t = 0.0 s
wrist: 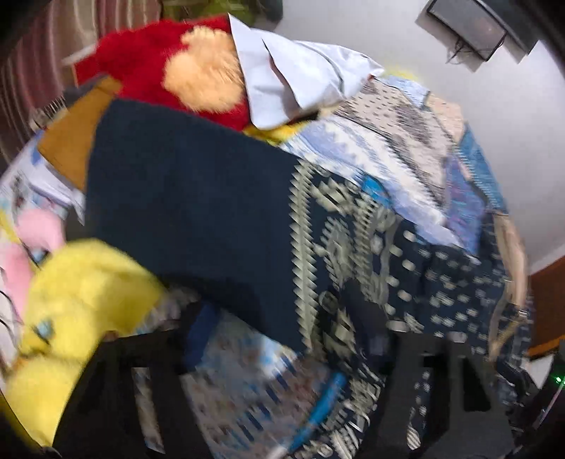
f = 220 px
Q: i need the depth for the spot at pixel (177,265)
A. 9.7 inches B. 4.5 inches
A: B. 4.5 inches
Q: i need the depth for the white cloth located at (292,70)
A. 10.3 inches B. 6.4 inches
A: A. 10.3 inches
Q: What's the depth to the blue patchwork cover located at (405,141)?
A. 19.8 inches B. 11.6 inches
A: B. 11.6 inches
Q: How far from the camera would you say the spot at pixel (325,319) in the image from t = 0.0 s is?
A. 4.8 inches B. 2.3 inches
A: A. 4.8 inches
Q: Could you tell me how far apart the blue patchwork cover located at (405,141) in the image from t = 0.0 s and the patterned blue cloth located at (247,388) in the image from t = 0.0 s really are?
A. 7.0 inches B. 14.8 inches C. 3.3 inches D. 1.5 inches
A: B. 14.8 inches
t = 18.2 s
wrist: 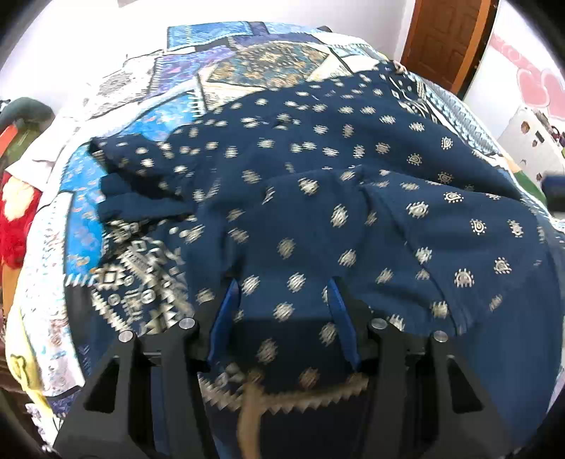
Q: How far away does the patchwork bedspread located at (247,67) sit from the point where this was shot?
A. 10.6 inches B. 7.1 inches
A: A. 10.6 inches
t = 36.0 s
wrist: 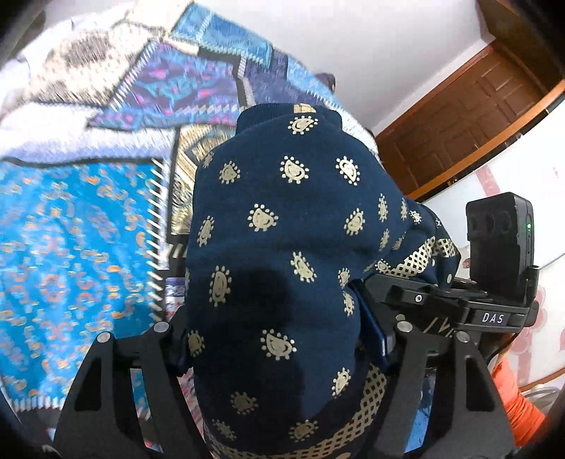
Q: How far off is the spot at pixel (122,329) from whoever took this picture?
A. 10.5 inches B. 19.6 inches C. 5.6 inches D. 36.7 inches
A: C. 5.6 inches
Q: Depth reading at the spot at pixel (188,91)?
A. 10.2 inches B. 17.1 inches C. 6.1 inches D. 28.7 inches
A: A. 10.2 inches
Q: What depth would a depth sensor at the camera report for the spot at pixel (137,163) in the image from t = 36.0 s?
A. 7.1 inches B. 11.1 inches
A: A. 7.1 inches
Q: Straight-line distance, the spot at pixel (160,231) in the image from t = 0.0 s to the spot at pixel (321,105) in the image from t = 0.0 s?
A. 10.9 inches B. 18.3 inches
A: A. 10.9 inches
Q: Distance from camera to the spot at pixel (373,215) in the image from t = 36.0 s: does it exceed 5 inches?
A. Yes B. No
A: B. No
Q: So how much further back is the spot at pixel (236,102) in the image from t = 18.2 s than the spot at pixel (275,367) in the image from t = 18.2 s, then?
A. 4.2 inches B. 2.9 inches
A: A. 4.2 inches
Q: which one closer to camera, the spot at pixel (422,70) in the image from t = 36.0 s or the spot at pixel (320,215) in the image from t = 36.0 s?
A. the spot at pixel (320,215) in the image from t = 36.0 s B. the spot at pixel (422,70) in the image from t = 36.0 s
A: A. the spot at pixel (320,215) in the image from t = 36.0 s
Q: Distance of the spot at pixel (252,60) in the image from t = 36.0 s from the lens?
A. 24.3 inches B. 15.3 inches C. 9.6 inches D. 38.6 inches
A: B. 15.3 inches
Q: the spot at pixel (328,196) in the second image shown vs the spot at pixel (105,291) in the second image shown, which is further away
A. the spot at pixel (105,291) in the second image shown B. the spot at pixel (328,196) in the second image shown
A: A. the spot at pixel (105,291) in the second image shown
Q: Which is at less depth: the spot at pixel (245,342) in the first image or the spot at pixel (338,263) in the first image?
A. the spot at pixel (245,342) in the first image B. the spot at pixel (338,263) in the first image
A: A. the spot at pixel (245,342) in the first image
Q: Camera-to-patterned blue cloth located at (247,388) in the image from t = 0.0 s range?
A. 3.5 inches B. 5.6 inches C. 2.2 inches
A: A. 3.5 inches
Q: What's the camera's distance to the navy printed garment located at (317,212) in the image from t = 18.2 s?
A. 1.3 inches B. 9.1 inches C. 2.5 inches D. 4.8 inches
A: D. 4.8 inches
